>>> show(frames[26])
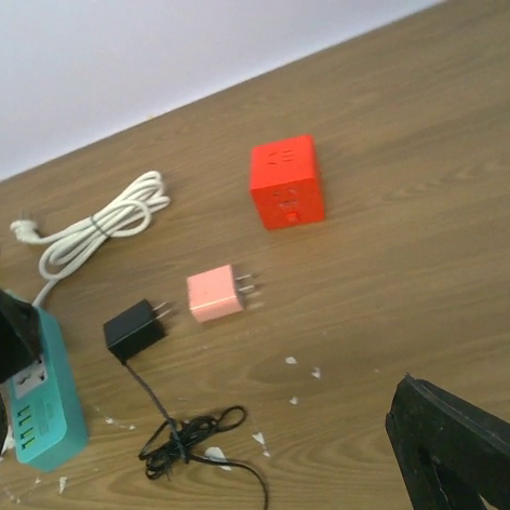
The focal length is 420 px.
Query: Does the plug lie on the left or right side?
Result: left
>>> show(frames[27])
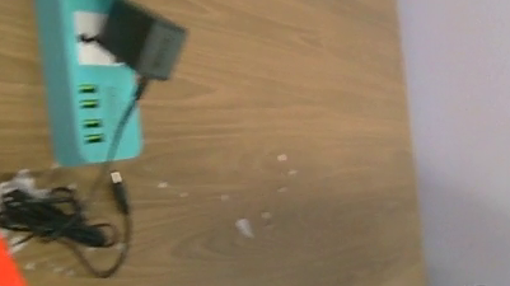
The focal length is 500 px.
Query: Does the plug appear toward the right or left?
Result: left
